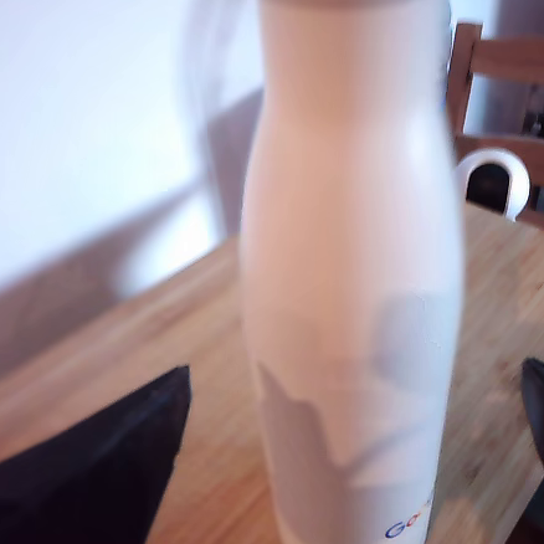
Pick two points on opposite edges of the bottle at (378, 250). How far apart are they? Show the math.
Actual size ~ 6.3 cm
Edges: (240, 250), (462, 250)
Size in the image = 462 - 240 = 222 px
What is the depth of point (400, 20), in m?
0.115
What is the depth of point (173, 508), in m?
0.273
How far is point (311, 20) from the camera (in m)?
0.113
